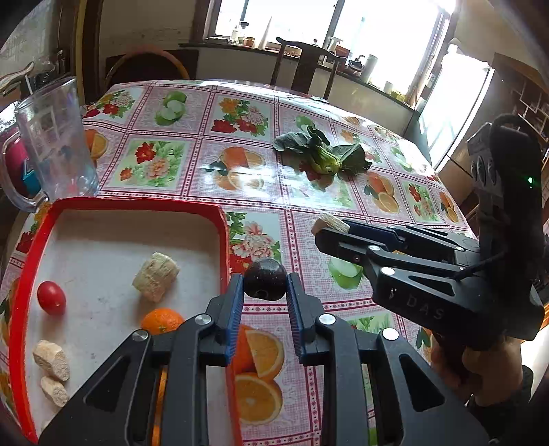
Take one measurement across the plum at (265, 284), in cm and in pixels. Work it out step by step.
Actual size ≈ 2.5 cm
Opposite edges: (265, 258), (265, 300)
Size in pixels = 300 - 258 = 42 px
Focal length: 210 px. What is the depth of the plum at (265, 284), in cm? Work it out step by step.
Depth = focal length * actual size / size in pixels = 210 * 2.5 / 42 = 12.5 cm
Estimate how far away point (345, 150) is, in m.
0.345
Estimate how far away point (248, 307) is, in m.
0.172
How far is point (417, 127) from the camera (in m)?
1.263
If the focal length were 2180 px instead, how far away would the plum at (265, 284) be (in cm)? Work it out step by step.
Depth = focal length * actual size / size in pixels = 2180 * 2.5 / 42 = 129.8 cm
